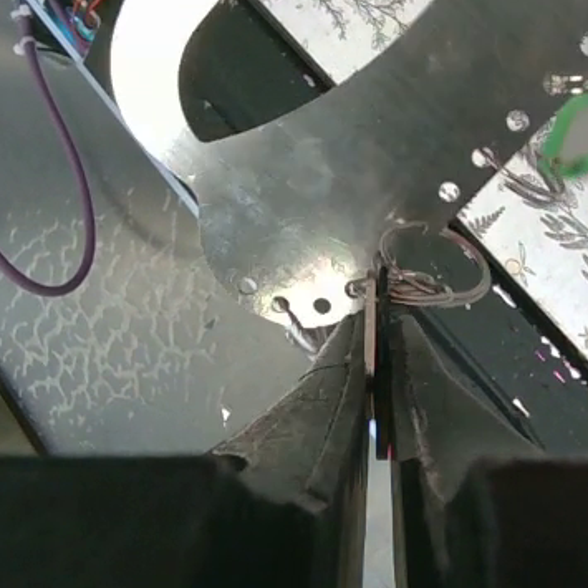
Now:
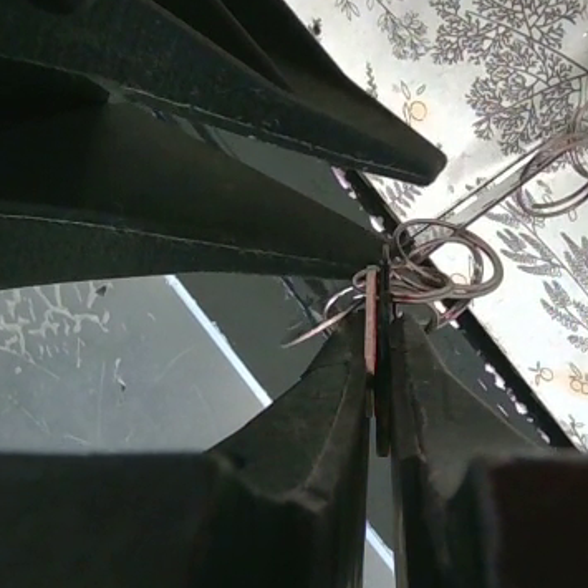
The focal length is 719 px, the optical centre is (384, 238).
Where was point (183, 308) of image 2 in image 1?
[280, 329]
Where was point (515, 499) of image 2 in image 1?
on the gripper
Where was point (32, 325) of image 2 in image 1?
[146, 368]
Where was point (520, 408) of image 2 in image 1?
[574, 373]
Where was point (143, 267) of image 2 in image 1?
moved
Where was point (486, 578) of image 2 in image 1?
on the gripper
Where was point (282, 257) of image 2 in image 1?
moved
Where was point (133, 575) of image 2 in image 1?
on the gripper
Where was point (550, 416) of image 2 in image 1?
out of view
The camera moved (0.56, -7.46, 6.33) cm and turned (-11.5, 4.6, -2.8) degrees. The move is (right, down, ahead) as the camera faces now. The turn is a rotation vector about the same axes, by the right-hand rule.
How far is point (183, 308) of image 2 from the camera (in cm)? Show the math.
Same point in image 1: (280, 329)
Lens distortion: small
With the camera's turn undone = (280, 329) rotated by (11.5, -4.6, 2.8) degrees = (220, 178)
Parallax in y = 178 - 308 = -130 px
Pixels from centre = 178 - 238 = -60 px
Depth = (focal length * move down - pixels from centre * move ahead) / parallax = (719 * (-7.46) - (-60) * 6.33) / (-130) = (-5363.74 - (-379.8)) / (-130) = -4983.94 / (-130) = 38.3 cm
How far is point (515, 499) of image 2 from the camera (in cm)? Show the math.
Same point in image 1: it moves with the camera, so can't triangulate
Estimated depth ≈ 3.2 cm
